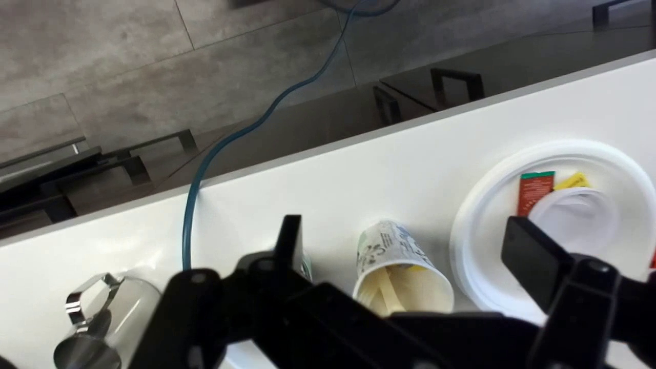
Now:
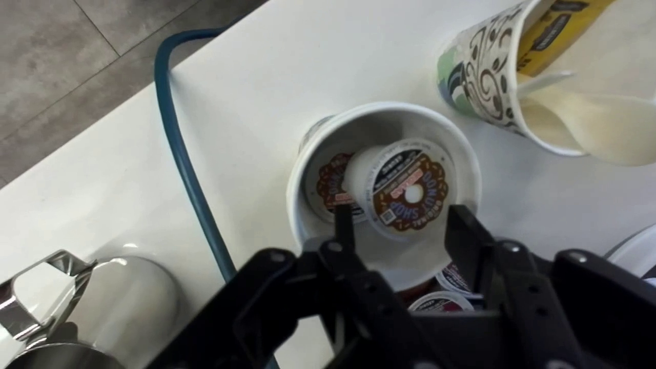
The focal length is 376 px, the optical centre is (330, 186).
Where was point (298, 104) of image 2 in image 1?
[268, 229]
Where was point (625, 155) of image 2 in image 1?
hidden
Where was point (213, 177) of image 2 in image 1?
[205, 252]
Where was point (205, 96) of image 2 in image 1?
[215, 209]
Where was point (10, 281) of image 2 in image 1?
[80, 292]
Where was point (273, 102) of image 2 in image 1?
[254, 223]
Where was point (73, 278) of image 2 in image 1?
[108, 285]
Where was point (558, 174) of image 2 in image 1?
hidden
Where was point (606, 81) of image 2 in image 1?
[427, 301]
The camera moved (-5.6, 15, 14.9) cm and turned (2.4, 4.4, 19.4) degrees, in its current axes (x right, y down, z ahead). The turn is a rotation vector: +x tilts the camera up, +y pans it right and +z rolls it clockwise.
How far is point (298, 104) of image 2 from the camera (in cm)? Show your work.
Match in image 1: (268, 229)
Lens distortion: small
Without the rotation = (268, 229) rotated by (-2.4, -4.4, -19.4) degrees = (259, 269)
Shift in y = 269 - 104 = 165 px
Pixels from centre = 269 - 186 = 83 px
Depth = (focal length × move down - pixels from centre × move ahead) / shift = (376 × 15 - 83 × 14.9) / 165 = (5640 - 1236.7) / 165 = 4403.3 / 165 = 26.7 cm
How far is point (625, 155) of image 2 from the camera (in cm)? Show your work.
Match in image 1: hidden, so can't triangulate
Estimated depth ≈ 17.6 cm
